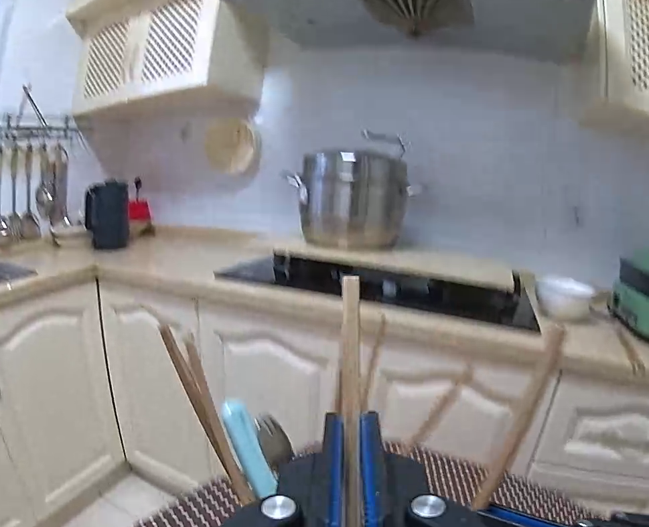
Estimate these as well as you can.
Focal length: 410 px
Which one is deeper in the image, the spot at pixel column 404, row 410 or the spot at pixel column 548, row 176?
spot at pixel column 548, row 176
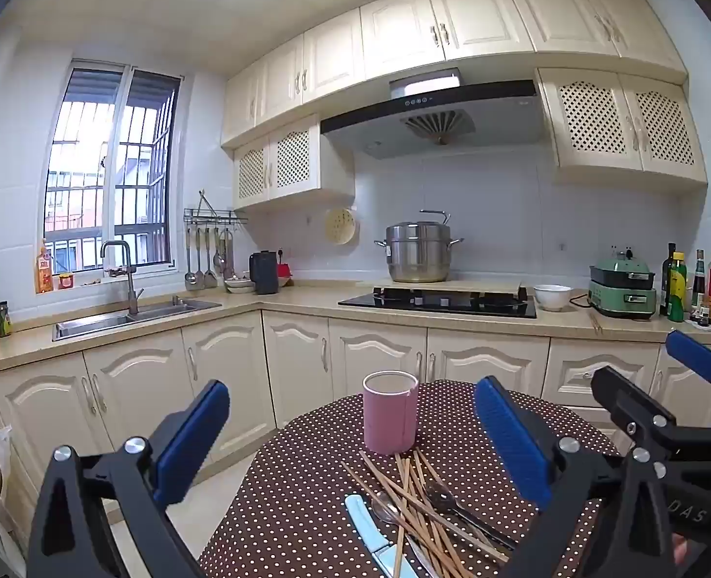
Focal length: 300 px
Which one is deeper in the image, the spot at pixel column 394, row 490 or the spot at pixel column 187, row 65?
spot at pixel column 187, row 65
